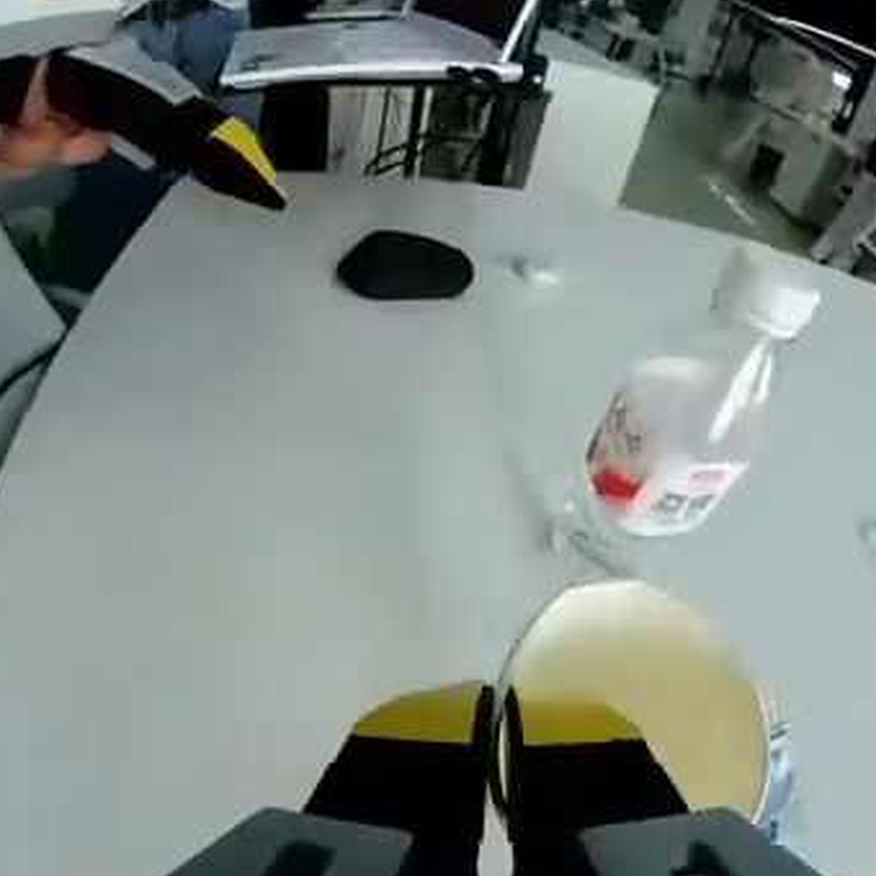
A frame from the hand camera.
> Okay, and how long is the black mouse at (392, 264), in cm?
9.8
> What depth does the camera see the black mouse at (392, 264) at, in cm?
36.9
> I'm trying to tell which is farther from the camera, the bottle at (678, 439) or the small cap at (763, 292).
bottle
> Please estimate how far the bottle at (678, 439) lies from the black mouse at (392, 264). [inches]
10.5
